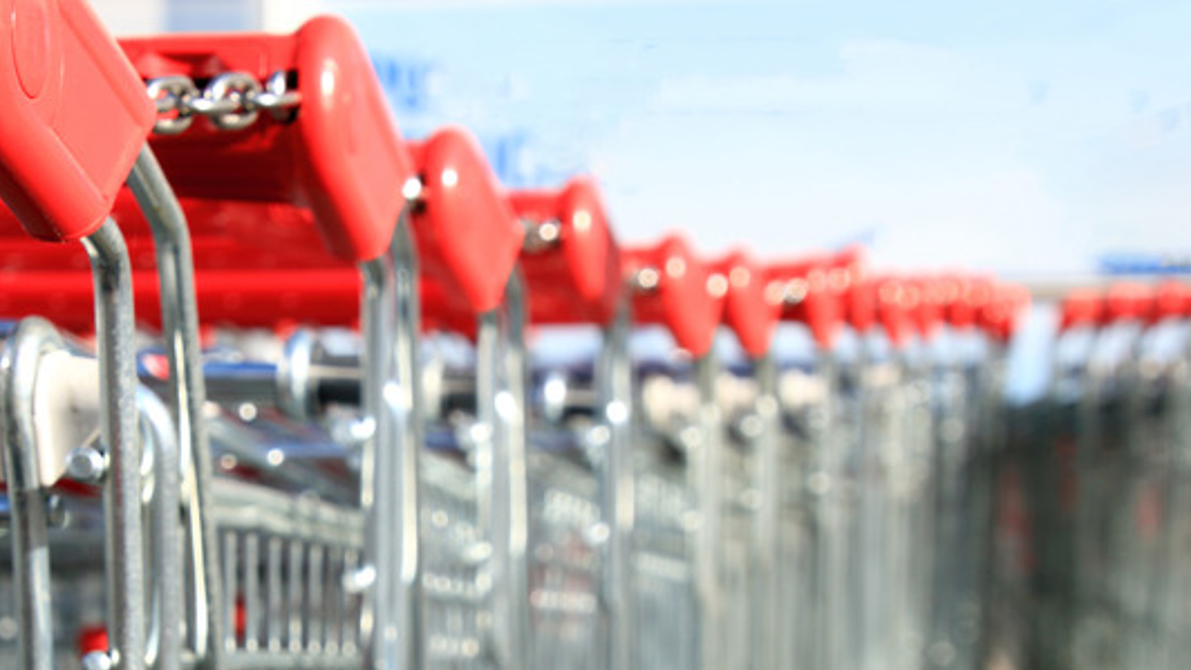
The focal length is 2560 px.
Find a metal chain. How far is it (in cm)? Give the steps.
Location: (218, 101)
Edges: (155, 104), (296, 95)
Size in the image = √((296 − 155)² + (104 − 95)²) = 141 px
Physical size ≈ 4.1 cm
Depth = focal length × physical size ÷ size in the image = 2560 × 4.1 ÷ 141 = 74.4 cm
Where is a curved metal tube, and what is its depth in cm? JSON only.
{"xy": [202, 538], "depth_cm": 77.5}
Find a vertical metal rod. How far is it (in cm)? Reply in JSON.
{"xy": [513, 601], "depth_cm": 105.5}
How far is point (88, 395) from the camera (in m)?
0.736
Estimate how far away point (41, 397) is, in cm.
71.1
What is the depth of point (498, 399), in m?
1.050
